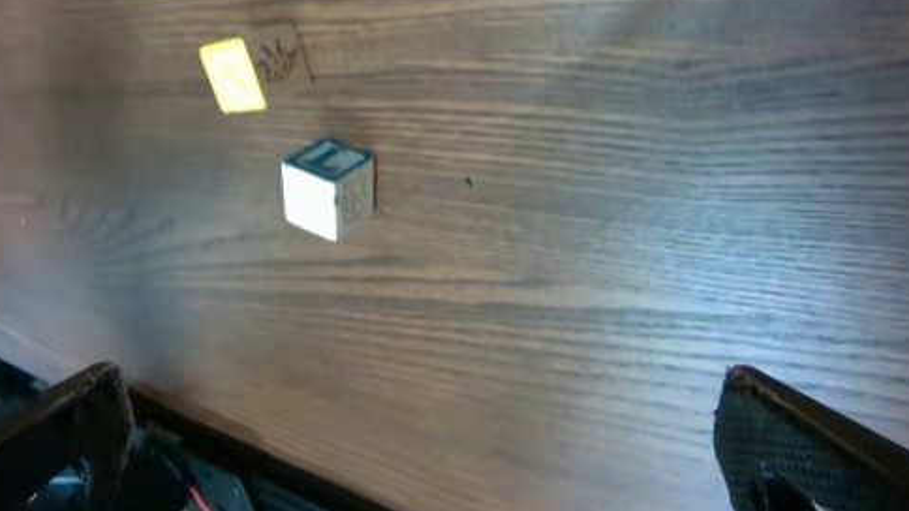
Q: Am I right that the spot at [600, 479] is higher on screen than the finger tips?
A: No.
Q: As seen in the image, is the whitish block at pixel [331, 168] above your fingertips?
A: Yes.
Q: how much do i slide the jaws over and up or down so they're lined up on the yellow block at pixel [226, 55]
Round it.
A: The move is 8 centimeters left and 1 centimeter up.
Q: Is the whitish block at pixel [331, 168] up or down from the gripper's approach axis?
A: To aim directly at the whitish block at pixel [331, 168], the end effector must shift, in its own frame, down.
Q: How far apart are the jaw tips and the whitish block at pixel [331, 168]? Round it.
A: Distance is 18 centimeters.
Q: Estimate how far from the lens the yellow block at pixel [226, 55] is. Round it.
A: It's 25 centimeters away.
